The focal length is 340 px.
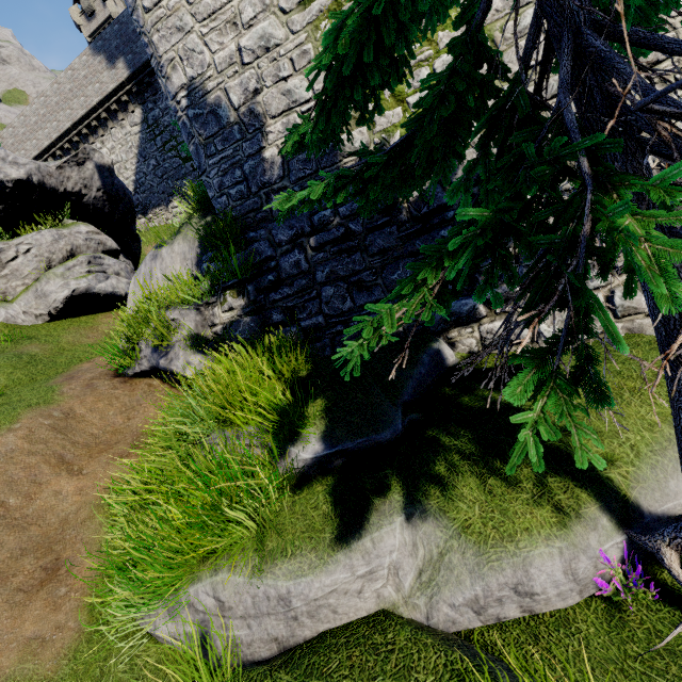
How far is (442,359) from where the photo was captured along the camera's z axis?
4.95 metres

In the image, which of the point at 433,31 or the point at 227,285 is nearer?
the point at 433,31

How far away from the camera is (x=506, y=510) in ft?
10.2

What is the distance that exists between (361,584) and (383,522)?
552 mm

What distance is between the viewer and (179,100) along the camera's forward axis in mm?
6289

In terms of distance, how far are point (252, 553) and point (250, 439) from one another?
125cm

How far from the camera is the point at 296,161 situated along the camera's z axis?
5984 mm

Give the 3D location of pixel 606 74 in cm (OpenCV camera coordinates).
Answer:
(142, -142, 182)

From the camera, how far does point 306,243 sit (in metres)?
5.84

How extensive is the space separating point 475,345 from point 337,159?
385 centimetres

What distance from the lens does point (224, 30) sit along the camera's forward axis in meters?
5.63

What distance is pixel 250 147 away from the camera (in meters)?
6.14

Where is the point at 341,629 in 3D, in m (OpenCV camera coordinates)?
(0.00, 2.54, 3.01)

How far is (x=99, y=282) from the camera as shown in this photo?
35.9ft

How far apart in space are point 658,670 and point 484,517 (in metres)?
1.36

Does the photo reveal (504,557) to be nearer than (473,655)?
No

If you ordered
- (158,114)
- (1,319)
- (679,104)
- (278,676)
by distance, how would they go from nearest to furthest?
(679,104) < (278,676) < (1,319) < (158,114)

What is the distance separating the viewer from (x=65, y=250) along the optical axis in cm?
1109

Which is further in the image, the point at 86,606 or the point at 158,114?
the point at 158,114

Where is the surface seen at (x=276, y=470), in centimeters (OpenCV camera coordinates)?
(-70, 140, 369)

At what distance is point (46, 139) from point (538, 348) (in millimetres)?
32520

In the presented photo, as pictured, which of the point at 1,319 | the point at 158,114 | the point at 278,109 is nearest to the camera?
the point at 278,109

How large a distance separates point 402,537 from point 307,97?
6415 millimetres
